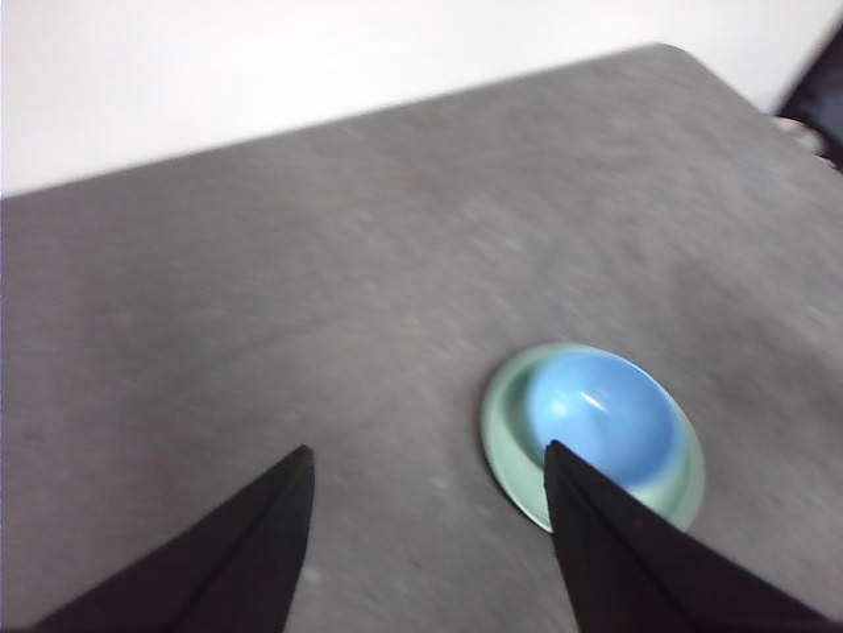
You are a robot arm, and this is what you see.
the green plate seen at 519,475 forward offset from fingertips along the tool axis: 34.5 centimeters
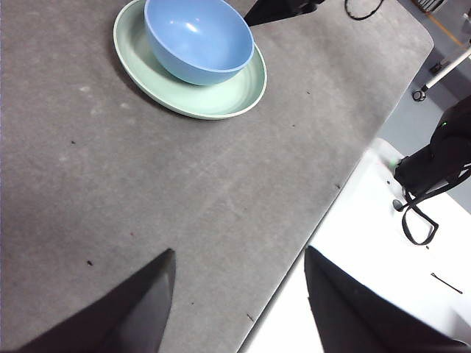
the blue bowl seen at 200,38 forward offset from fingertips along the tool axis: 39.6 centimeters
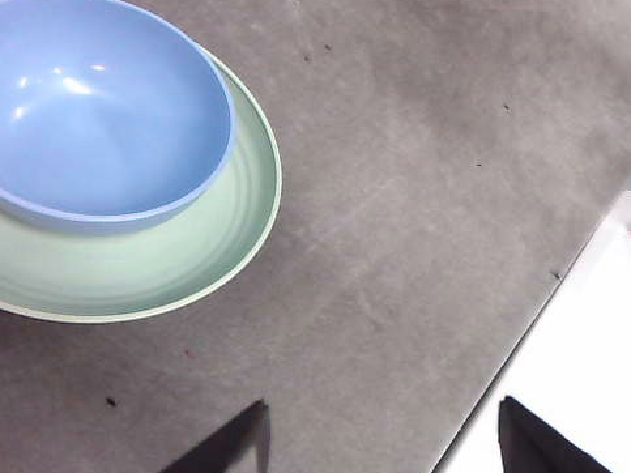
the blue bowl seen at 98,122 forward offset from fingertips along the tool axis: 21.6 centimeters
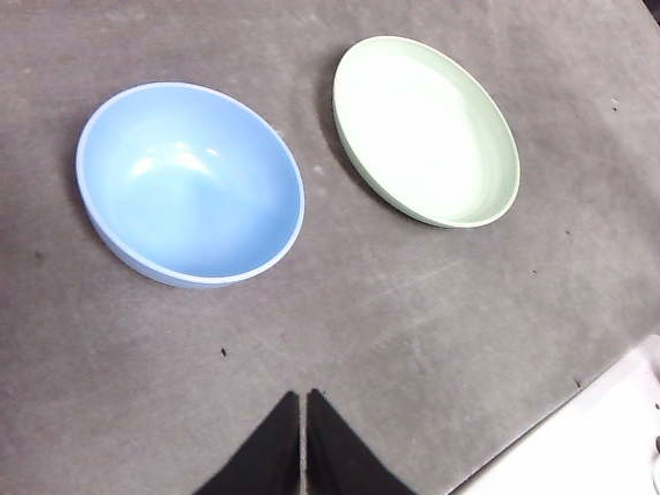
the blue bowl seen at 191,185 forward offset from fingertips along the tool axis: 25.6 centimeters
